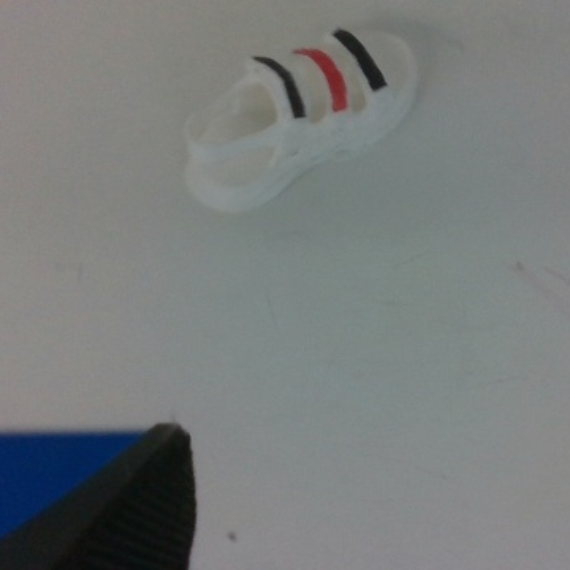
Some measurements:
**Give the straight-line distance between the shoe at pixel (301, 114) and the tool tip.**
24.3 centimeters.

